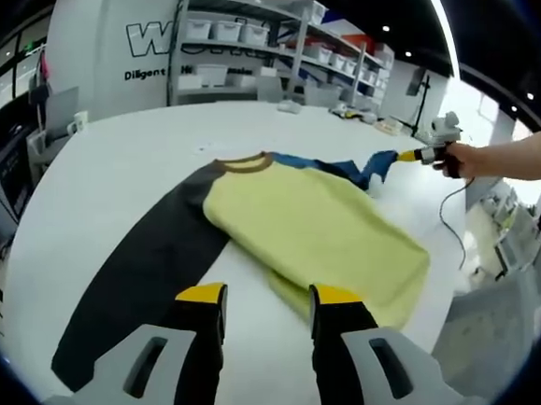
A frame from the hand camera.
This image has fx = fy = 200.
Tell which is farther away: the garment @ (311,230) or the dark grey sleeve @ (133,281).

Seen from the camera, of the garment @ (311,230) and the dark grey sleeve @ (133,281) the further one is the garment.

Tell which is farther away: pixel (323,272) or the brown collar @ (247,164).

Seen from the camera, of pixel (323,272) and the brown collar @ (247,164) the further one is the brown collar @ (247,164).

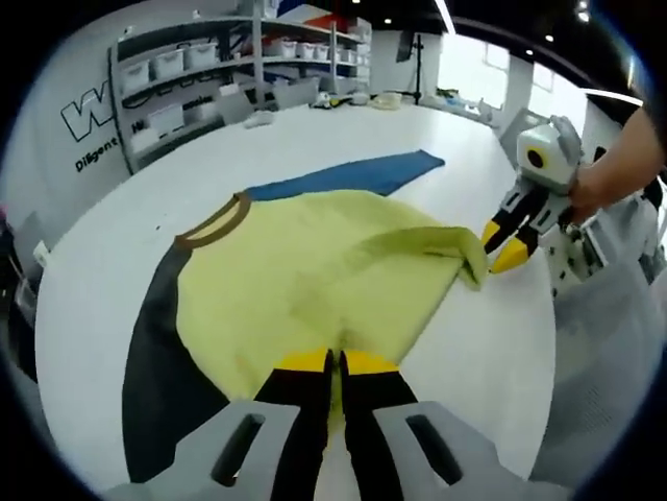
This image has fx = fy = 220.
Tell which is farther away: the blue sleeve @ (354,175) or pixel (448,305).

Seen from the camera, of the blue sleeve @ (354,175) and pixel (448,305) the further one is the blue sleeve @ (354,175).

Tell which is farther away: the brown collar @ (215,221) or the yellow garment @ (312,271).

Seen from the camera, of the brown collar @ (215,221) and the yellow garment @ (312,271) the further one is the brown collar.

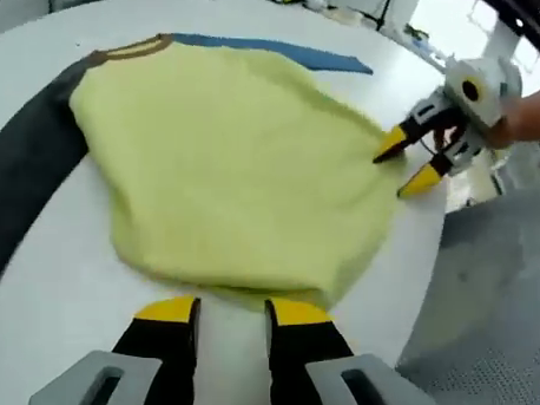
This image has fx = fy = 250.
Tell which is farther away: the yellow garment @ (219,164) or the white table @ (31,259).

Seen from the camera, of the yellow garment @ (219,164) and the white table @ (31,259) the further one is the yellow garment.

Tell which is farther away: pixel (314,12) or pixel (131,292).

Seen from the camera, of pixel (314,12) and pixel (131,292) the further one is pixel (314,12).

